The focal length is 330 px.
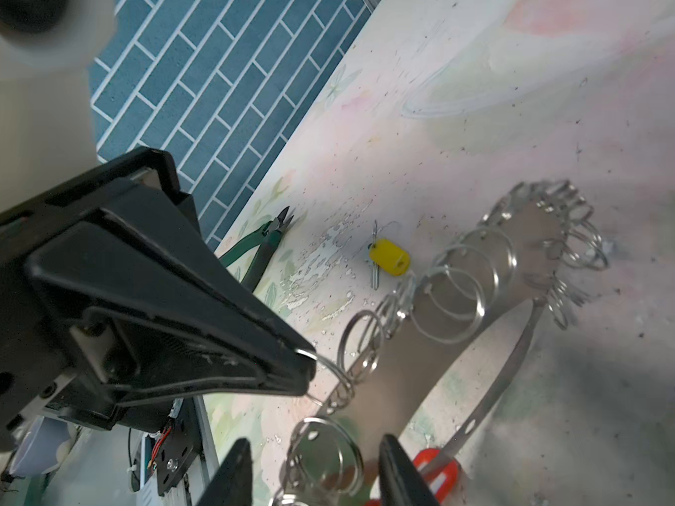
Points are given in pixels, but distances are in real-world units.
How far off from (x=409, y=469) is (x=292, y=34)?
764mm

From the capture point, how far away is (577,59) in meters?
0.281

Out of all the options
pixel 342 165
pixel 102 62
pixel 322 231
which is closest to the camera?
pixel 322 231

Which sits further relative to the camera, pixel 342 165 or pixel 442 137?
pixel 342 165

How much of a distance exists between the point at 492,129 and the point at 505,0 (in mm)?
188

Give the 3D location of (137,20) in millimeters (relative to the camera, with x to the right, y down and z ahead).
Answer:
(-337, -366, 545)

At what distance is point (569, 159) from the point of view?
0.787 feet

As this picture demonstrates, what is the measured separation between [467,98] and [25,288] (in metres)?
0.372

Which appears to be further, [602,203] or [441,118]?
[441,118]

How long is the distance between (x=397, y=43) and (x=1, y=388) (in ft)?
1.933

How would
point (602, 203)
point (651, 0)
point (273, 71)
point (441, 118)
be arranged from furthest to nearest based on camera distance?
1. point (273, 71)
2. point (441, 118)
3. point (651, 0)
4. point (602, 203)

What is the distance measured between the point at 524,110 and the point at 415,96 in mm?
155

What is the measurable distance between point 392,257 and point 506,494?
0.170m

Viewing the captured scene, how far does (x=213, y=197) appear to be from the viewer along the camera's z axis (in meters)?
0.680

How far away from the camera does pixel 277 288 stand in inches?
16.10

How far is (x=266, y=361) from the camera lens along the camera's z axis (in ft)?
0.299

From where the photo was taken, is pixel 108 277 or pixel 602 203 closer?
pixel 108 277

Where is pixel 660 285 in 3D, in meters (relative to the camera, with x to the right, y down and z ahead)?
(0.154, 0.015, 0.174)

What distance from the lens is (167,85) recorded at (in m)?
0.589

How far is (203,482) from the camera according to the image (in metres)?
0.320

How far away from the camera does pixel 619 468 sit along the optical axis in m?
0.149

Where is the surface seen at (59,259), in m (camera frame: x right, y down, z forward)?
(-0.070, 0.002, 0.079)

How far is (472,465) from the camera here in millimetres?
183
